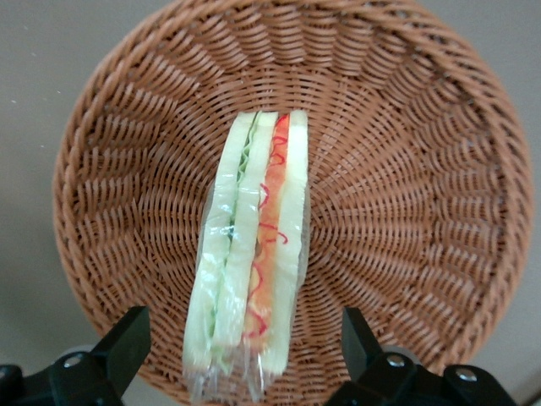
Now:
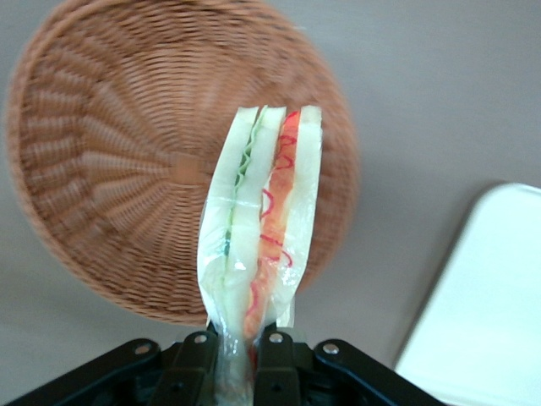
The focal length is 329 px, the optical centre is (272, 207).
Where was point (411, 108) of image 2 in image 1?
out of view
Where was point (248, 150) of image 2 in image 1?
moved
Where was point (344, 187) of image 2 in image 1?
[478, 334]
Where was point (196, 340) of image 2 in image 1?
on the gripper
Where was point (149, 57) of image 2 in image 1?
[306, 77]
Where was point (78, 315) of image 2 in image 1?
[36, 325]
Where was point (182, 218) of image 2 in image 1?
hidden
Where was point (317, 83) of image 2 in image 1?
[515, 211]
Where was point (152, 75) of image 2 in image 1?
[298, 99]
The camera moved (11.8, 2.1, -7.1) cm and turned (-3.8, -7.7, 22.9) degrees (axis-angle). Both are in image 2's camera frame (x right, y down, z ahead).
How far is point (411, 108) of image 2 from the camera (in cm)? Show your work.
Match in image 1: out of view, so can't triangulate
Estimated depth ≈ 29.3 cm
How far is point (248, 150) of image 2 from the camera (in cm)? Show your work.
Match in image 1: it moved, so can't triangulate
Estimated depth ≈ 15.7 cm
